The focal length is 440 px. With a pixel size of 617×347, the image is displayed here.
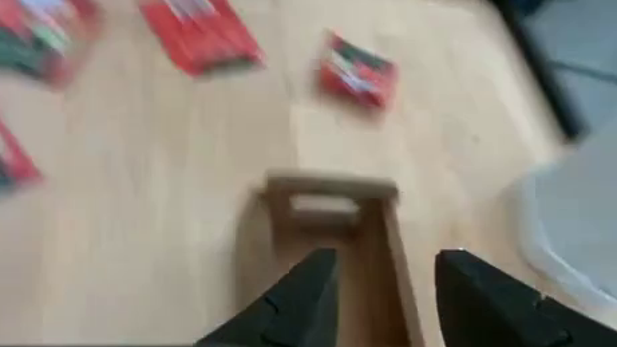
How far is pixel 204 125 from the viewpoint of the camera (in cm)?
29.0

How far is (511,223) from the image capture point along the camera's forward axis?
13.34 inches

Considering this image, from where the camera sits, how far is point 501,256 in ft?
1.037

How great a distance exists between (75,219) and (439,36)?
0.372m

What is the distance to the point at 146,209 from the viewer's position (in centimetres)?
24.8

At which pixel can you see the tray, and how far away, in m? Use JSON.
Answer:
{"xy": [349, 256], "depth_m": 0.254}

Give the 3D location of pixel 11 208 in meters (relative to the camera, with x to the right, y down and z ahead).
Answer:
(-0.146, 0.017, 0.226)

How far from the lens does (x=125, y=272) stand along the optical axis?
0.744ft

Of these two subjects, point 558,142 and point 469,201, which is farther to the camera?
point 558,142

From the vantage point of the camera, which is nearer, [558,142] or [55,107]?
[55,107]

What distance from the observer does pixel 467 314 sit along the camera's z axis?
80 millimetres

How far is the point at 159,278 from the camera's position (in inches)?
9.08

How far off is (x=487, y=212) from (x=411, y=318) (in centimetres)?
17.1

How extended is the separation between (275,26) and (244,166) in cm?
14.5

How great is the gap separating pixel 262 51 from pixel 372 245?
0.618ft

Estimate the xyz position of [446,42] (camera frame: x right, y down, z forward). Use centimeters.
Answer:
(14.5, -13.7, 44.4)

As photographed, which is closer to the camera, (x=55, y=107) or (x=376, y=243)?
(x=376, y=243)

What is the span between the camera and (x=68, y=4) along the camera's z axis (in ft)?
0.982
